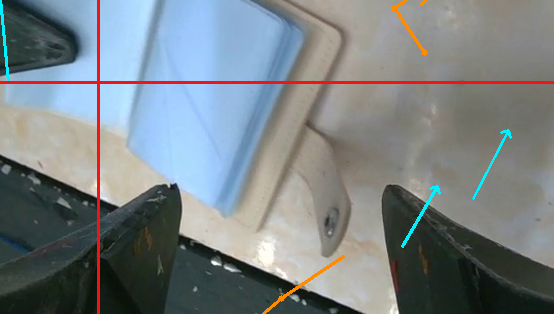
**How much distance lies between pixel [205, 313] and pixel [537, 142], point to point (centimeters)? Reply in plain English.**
Measured point to point, pixel [205, 313] and pixel [537, 142] are 18.6 centimeters apart.

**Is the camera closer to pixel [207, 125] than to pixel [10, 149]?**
Yes

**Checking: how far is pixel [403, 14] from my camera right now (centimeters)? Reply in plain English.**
Pixel [403, 14] appears at a camera distance of 15.2 centimeters.

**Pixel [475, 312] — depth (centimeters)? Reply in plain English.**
The depth of pixel [475, 312] is 7.5 centimeters.

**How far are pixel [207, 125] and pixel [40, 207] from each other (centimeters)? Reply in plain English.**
Pixel [207, 125] and pixel [40, 207] sit about 17.6 centimeters from each other.

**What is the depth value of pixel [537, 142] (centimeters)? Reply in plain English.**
From the lens, pixel [537, 142] is about 14.2 centimeters away.

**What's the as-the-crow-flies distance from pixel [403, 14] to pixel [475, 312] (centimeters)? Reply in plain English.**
The straight-line distance between pixel [403, 14] and pixel [475, 312] is 10.8 centimeters.

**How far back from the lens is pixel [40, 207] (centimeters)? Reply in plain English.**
Along the camera's viewing axis, pixel [40, 207] is 30.9 centimeters out.

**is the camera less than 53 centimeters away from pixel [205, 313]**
Yes

